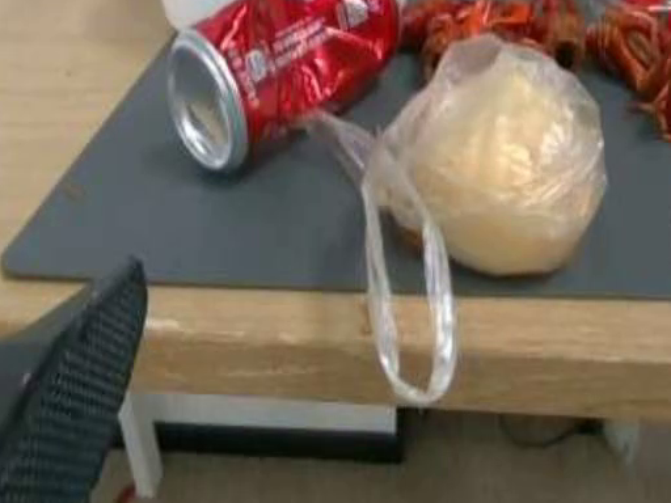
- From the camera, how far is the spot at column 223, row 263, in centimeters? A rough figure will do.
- 26 centimeters.
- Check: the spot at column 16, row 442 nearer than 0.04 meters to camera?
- No.
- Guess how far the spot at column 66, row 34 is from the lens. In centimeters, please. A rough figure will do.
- 49 centimeters.
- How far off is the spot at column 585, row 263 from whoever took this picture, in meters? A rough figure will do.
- 0.25 meters.
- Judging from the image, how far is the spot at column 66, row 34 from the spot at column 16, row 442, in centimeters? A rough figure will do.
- 47 centimeters.
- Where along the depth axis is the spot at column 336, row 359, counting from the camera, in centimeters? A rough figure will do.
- 23 centimeters.
